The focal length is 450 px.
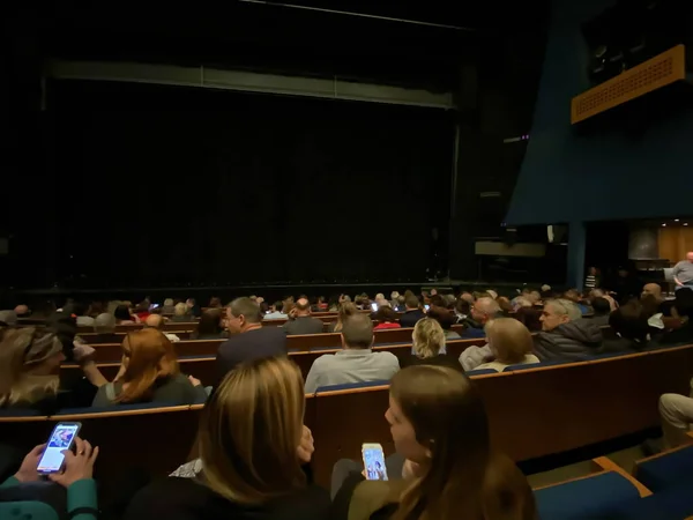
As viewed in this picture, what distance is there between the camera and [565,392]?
2.88 meters

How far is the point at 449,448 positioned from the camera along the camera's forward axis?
1.01 meters

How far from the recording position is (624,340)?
11.5 feet

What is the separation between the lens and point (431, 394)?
3.50 ft

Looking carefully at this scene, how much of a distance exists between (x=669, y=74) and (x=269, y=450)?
27.3ft

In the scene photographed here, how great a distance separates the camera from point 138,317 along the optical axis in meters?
6.80

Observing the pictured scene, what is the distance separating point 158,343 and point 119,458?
0.55m

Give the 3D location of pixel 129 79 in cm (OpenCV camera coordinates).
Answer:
(-453, -378, 948)

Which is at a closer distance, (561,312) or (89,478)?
(89,478)

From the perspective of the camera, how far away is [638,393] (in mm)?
3188

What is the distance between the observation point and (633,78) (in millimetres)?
7594

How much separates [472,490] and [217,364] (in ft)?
6.32

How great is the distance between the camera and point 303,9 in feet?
29.7

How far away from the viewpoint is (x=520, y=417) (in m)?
2.77

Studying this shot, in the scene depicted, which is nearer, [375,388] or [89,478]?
[89,478]

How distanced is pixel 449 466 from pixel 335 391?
4.54ft

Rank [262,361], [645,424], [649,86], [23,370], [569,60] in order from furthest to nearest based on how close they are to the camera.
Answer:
[569,60], [649,86], [645,424], [23,370], [262,361]

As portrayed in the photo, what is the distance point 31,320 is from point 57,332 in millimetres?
2565

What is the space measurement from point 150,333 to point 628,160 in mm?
8778

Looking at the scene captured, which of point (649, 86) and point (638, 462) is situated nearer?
point (638, 462)

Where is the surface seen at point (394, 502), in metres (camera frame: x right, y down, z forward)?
(0.11, 0.55, 1.03)

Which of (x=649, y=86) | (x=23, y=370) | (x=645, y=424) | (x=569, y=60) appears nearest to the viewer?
(x=23, y=370)

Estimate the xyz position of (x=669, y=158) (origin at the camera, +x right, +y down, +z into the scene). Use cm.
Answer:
(530, -166, 744)
